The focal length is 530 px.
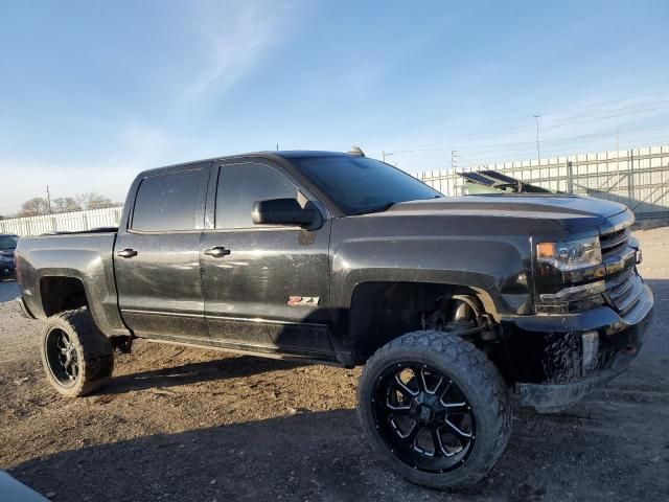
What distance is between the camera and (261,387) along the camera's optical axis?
4758 millimetres

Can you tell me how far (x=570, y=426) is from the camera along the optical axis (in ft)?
11.7

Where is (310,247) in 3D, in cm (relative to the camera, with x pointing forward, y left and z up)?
(340, 15, 2)

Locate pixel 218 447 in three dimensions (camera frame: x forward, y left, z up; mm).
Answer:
(3586, 786, -1334)

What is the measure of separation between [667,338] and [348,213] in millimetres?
3798

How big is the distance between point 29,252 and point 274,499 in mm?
3781

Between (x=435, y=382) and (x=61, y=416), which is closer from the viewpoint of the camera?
(x=435, y=382)

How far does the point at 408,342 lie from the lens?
116 inches

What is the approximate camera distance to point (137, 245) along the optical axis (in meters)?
4.39

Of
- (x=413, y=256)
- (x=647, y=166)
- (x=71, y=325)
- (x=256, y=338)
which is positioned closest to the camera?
(x=413, y=256)

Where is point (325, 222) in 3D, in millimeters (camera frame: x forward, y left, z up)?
(3410, 58, 186)

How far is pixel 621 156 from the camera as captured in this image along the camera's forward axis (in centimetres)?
2214

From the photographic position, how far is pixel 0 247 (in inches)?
667

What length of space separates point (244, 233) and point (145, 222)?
124cm

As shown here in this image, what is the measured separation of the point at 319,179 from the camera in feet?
12.1

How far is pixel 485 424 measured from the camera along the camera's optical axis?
267 centimetres

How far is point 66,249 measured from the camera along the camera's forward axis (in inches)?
193

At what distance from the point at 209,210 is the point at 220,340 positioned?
1.00m

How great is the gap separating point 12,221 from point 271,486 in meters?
38.0

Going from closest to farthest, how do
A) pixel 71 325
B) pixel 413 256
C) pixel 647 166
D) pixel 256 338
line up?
pixel 413 256 < pixel 256 338 < pixel 71 325 < pixel 647 166

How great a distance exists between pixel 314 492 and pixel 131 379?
3.13 meters

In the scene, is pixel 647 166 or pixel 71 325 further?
pixel 647 166

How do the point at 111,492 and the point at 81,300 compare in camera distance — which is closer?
the point at 111,492
